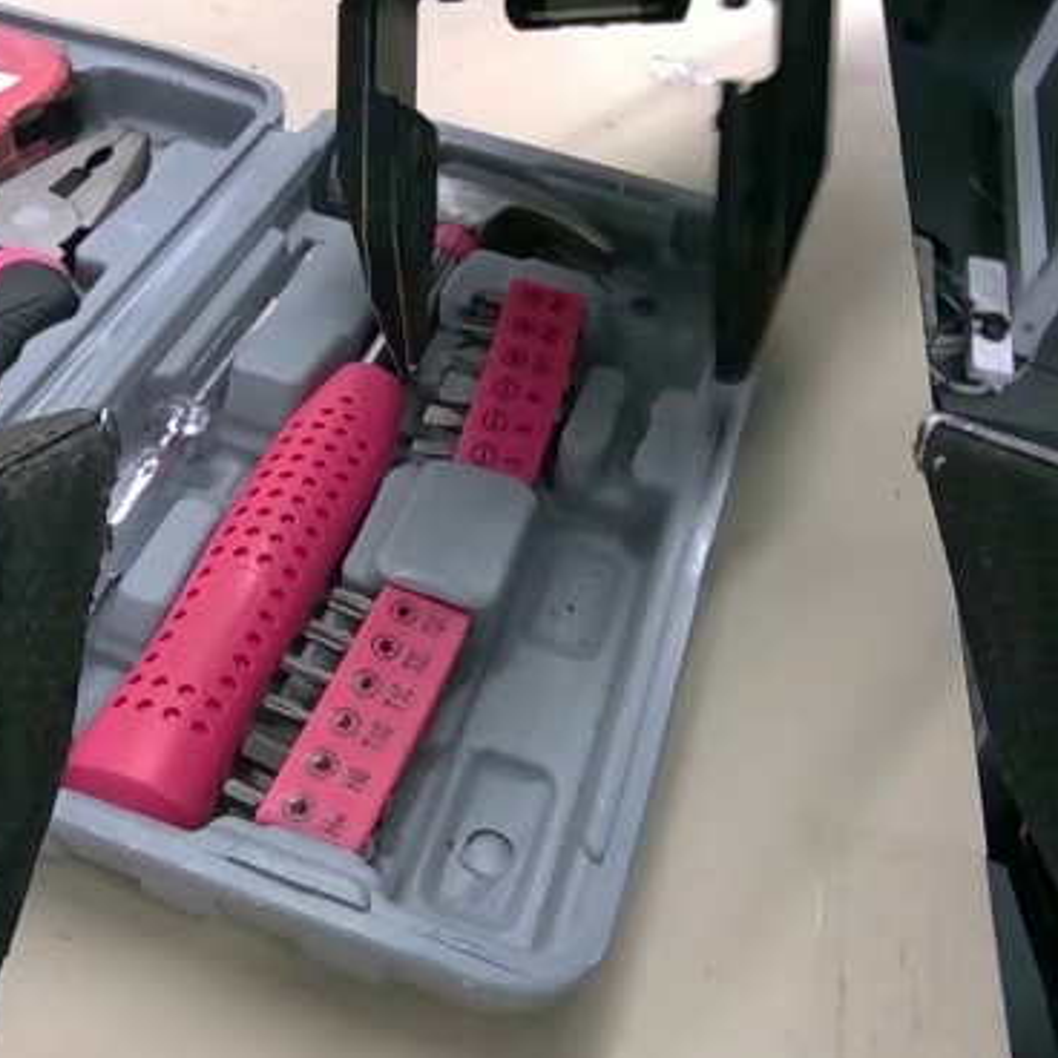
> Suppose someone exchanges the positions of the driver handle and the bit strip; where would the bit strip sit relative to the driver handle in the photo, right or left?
left
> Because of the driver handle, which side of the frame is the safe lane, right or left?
right
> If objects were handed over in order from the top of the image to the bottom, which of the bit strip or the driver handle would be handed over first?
the bit strip
